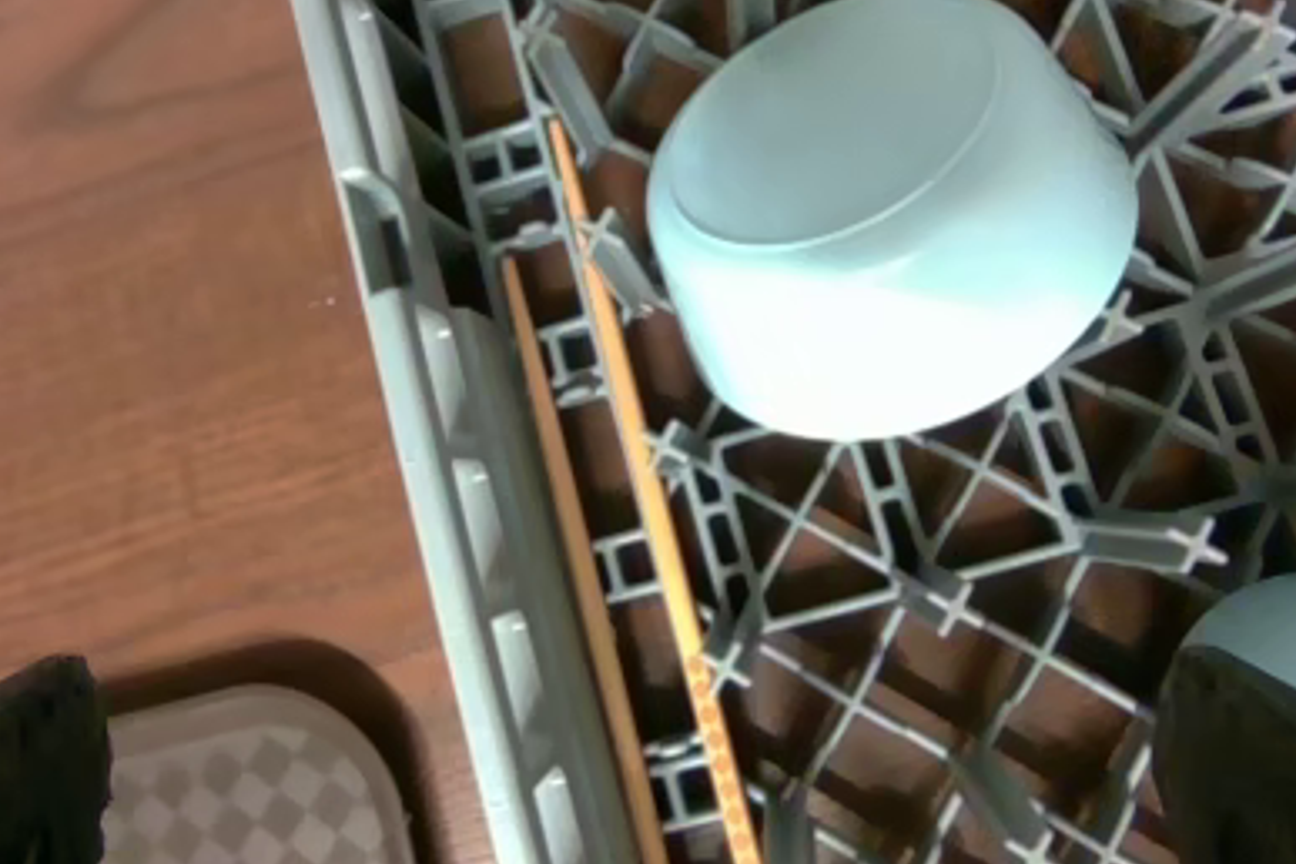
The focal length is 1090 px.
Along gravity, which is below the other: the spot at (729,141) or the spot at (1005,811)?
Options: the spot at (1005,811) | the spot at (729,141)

the spot at (1005,811)

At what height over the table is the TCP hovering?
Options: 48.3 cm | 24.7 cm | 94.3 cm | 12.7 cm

24.7 cm

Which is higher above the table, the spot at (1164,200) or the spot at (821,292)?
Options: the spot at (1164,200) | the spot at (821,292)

the spot at (821,292)

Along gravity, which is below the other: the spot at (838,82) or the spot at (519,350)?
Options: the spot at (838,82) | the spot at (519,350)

the spot at (519,350)

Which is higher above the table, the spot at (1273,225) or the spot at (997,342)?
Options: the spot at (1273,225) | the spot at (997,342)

the spot at (997,342)

